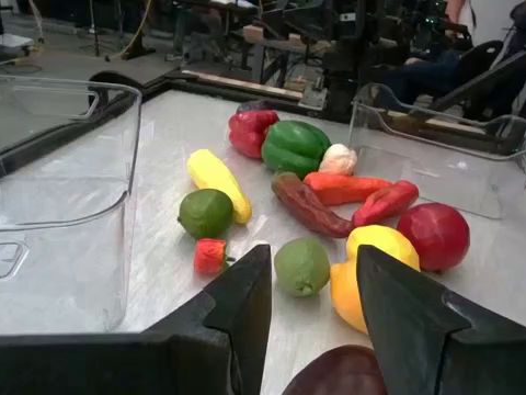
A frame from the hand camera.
Towing the round green fruit located at (x=301, y=261) and the carrot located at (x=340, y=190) away from the lens together, is the round green fruit located at (x=301, y=261) the trailing one?
yes

Suppose a caption reads 'the red pepper located at (x=250, y=122) appears on the right side of the carrot'. Is the caption correct?
no

If the image is turned a quarter turn clockwise, does the carrot end up lower or higher than the small red strawberry located at (x=210, y=259)?
lower

If the frame were rotated by one half-turn, where would the round green fruit located at (x=301, y=261) sit relative to the small red strawberry located at (x=210, y=259), right or left?
left

If a portrait-mode effect kept the foreground crisp and blurred the background, which of the round green fruit located at (x=301, y=261) or the carrot would end up sharper?
the round green fruit

